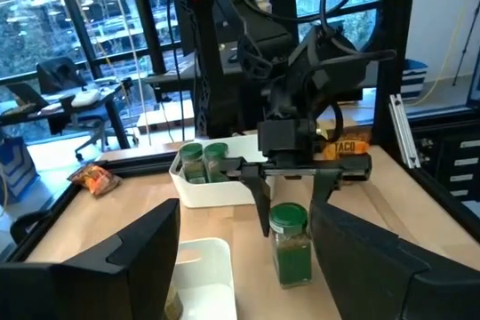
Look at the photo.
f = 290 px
**Question:** What is the remaining forward travel for the fingers to reach the green-lid jar at (x=215, y=151)?
A. 63 centimeters B. 16 centimeters C. 26 centimeters D. 40 centimeters
**Answer:** D

**Question:** What's the left-right separation from the fingertips to the green-lidded jar at (x=289, y=213)?
A. left by 8 centimeters B. right by 8 centimeters
**Answer:** B

**Question:** What is the distance between the camera and the green-lidded jar at (x=289, y=213)?
A. 19 centimeters B. 34 centimeters C. 11 centimeters
**Answer:** B

